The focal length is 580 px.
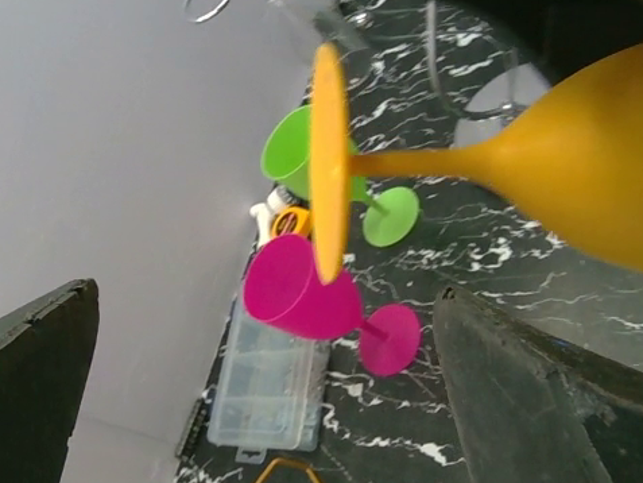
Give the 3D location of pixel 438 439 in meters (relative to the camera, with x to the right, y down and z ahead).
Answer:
(0.101, 0.173, 0.524)

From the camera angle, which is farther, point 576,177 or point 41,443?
point 576,177

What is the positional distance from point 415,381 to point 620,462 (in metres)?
0.504

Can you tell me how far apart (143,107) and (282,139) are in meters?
0.240

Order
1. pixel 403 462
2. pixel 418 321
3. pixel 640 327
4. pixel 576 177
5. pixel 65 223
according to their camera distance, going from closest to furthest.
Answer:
1. pixel 576 177
2. pixel 640 327
3. pixel 403 462
4. pixel 418 321
5. pixel 65 223

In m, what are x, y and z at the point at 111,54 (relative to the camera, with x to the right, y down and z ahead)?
(-0.265, -0.235, 0.707)

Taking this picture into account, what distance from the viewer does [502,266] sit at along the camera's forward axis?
1.823 ft

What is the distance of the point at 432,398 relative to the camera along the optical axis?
54.4 centimetres

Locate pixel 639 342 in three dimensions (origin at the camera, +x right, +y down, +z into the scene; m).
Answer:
(0.235, 0.074, 0.452)

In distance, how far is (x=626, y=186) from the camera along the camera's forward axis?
0.177 meters

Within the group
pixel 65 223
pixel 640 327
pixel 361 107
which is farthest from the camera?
pixel 361 107

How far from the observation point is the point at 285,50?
0.910 metres

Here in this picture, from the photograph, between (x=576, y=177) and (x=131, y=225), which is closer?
(x=576, y=177)

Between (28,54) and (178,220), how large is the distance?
10.60 inches

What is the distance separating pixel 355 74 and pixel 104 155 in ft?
1.234

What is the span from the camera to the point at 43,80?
64.6cm

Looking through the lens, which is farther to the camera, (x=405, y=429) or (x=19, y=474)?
(x=405, y=429)

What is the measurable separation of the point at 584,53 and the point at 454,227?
1.289 feet

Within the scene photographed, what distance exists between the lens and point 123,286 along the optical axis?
0.705 meters

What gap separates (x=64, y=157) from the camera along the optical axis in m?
0.659

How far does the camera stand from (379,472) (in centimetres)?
54.7

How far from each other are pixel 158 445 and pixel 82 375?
2.136ft

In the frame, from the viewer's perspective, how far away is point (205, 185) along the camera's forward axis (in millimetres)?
797
